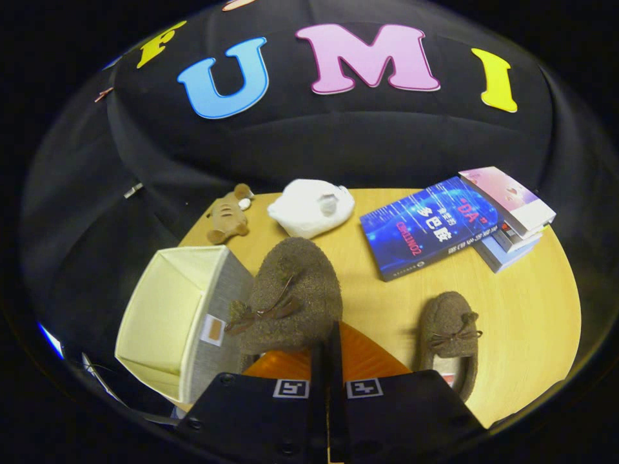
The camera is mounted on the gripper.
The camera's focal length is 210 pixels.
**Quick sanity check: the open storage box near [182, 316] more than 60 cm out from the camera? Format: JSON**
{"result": false}

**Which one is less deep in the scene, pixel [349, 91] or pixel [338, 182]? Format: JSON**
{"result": "pixel [349, 91]"}

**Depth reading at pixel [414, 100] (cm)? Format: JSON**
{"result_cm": 40.3}

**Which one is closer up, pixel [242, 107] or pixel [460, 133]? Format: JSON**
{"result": "pixel [460, 133]"}

